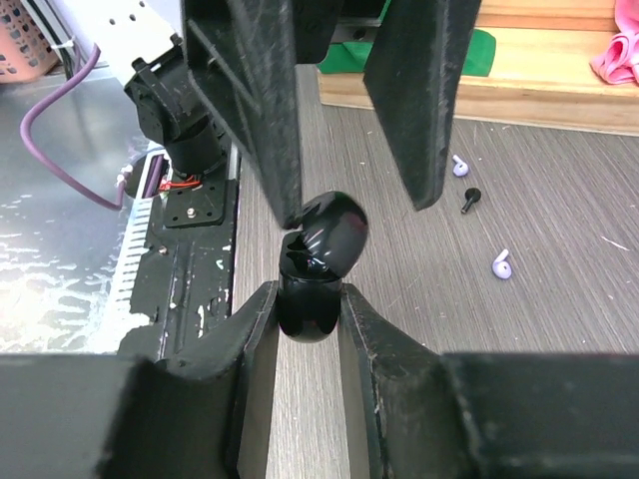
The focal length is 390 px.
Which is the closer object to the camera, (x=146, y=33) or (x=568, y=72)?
(x=146, y=33)

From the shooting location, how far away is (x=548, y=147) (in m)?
0.45

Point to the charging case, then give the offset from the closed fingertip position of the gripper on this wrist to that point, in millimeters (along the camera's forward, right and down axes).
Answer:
(334,233), offset (-29, 9, -21)

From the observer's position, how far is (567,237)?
0.38 metres

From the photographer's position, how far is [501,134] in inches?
18.59

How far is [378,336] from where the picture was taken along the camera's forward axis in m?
0.09

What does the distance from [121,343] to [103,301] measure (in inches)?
2.23

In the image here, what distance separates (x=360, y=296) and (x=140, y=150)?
502 millimetres

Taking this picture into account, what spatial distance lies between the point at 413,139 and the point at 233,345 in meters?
0.10

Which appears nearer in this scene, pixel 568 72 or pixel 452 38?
pixel 452 38

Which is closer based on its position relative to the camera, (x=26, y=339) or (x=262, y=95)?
(x=262, y=95)

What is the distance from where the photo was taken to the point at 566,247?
37.4 cm

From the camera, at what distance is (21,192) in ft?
1.68

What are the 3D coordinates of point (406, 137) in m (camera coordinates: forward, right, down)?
(0.147, 0.035, -0.040)

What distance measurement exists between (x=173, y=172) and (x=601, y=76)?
561mm

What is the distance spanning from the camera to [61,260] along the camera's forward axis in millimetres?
435

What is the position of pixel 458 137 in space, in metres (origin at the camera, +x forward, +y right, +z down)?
(0.478, 0.177, -0.131)

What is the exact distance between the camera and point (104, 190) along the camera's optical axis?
497 millimetres
